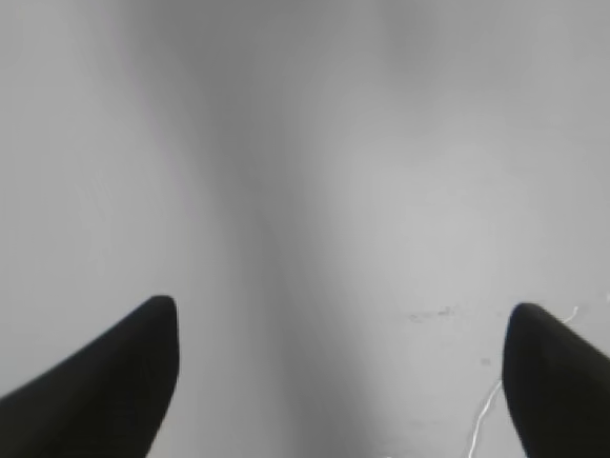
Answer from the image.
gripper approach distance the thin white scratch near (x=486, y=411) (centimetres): 9.9
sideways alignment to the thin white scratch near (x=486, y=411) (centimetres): 7.1 to the right
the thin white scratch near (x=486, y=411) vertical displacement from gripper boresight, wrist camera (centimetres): 12.1 down
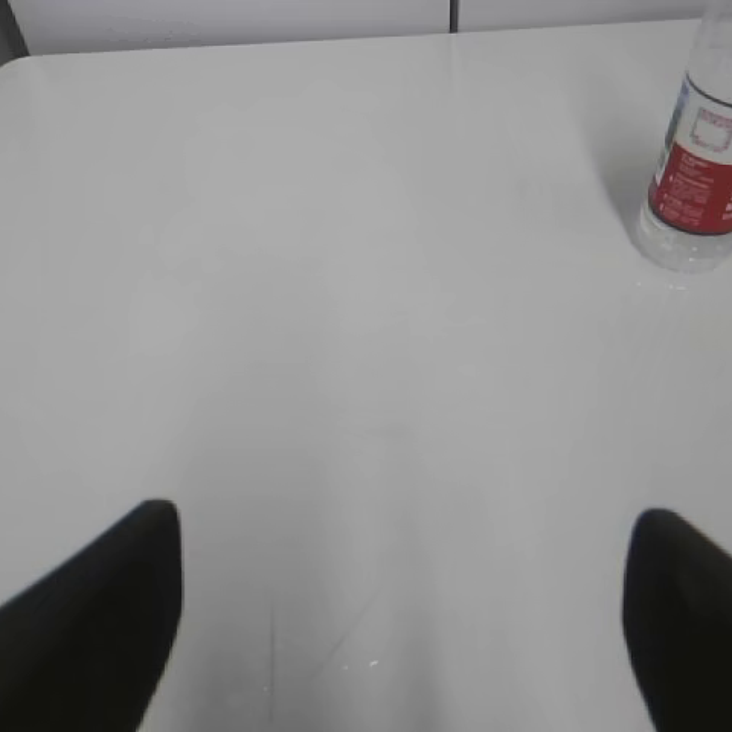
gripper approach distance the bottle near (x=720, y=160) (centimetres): 30.1
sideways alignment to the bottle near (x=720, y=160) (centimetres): 16.5 to the right
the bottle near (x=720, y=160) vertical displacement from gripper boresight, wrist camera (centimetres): 1.9 up
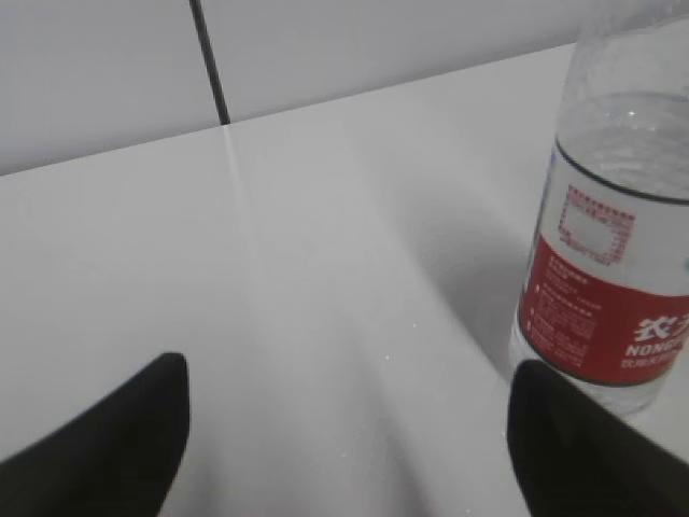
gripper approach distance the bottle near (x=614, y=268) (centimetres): 5.0
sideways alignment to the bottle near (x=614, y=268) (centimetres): 8.1 to the right
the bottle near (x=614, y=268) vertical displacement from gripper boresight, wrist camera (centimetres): 0.6 up
